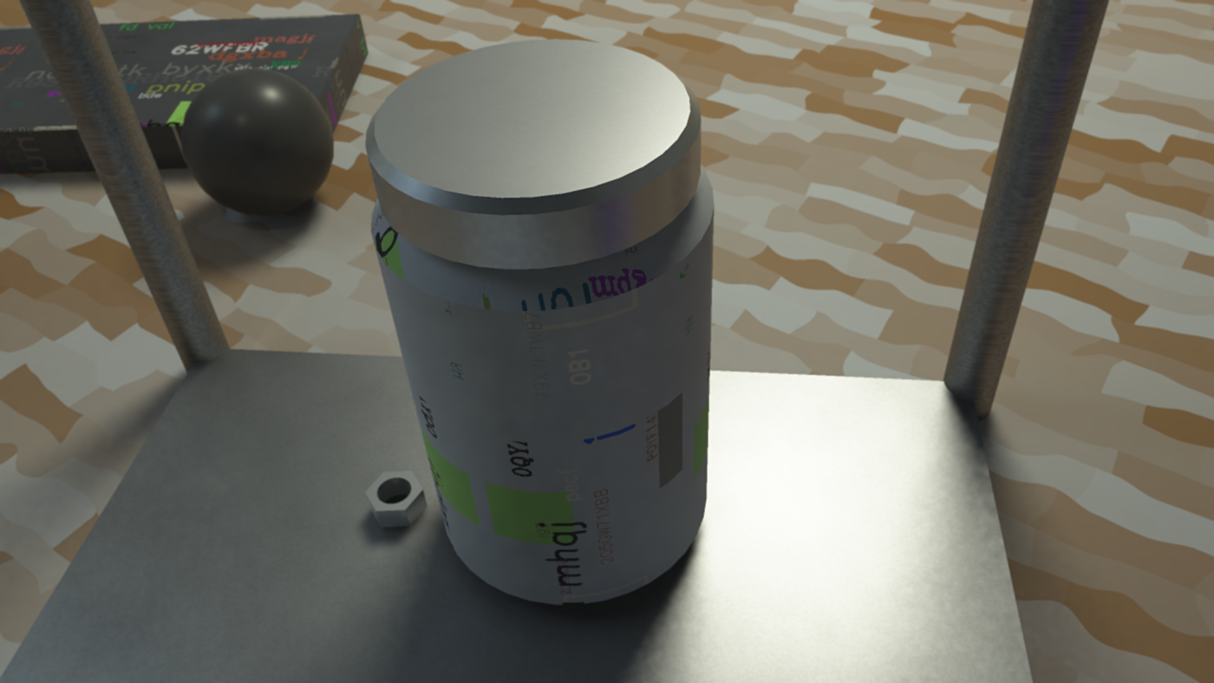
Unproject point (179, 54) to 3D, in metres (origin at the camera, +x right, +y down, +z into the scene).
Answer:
(-0.188, -0.126, 0.445)

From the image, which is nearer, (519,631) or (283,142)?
(519,631)

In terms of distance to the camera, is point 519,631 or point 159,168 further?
point 159,168

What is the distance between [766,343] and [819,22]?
23.2 cm

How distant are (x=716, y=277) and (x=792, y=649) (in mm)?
146

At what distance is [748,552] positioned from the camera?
247 millimetres

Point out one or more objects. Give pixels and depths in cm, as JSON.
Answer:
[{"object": "nut", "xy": [391, 489], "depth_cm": 26.4}]

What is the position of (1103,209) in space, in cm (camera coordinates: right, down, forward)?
(17.6, -4.7, 36.0)

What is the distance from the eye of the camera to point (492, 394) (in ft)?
0.618

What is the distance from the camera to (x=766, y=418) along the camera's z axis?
0.280 m

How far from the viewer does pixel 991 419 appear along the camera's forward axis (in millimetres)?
288

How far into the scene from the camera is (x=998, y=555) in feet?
0.796

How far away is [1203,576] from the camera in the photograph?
246 mm

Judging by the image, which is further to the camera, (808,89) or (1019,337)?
(808,89)

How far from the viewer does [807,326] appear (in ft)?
1.053

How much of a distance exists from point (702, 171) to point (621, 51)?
0.093 ft

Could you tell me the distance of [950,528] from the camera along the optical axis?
0.818 feet

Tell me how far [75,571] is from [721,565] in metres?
0.160
